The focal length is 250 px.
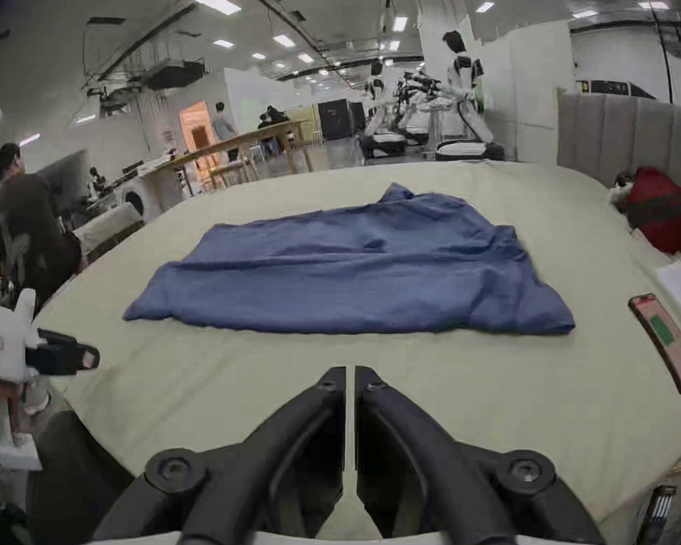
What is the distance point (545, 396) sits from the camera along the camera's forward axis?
0.479 ft

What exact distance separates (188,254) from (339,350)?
1.574 ft

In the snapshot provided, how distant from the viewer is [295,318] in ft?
0.926

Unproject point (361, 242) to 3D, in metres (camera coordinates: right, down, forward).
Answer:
(0.033, -0.049, 0.402)

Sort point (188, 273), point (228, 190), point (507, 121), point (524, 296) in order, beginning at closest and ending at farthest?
point (524, 296) < point (188, 273) < point (228, 190) < point (507, 121)

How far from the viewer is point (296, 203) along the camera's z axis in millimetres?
689

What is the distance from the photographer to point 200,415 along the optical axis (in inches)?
7.51

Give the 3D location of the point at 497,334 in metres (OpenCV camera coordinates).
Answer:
(0.158, 0.065, 0.213)

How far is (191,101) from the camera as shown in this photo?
530.3cm

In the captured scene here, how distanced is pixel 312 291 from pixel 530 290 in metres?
0.272

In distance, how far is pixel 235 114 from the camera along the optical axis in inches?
223.38

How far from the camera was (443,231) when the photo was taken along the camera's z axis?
1.271ft

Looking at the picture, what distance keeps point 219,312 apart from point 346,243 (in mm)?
223

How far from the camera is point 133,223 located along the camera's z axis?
160.0 centimetres

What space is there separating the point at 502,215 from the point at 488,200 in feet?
0.298

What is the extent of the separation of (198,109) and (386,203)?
8.048 meters

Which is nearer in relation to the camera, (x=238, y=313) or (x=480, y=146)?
(x=238, y=313)

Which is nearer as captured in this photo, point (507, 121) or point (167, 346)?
point (167, 346)

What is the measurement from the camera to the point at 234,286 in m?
0.353

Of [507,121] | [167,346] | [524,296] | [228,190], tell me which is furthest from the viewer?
[507,121]

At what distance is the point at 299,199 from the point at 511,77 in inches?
129.76

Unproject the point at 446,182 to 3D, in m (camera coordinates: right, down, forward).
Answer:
(0.312, -0.267, 0.659)

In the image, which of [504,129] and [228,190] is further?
[504,129]
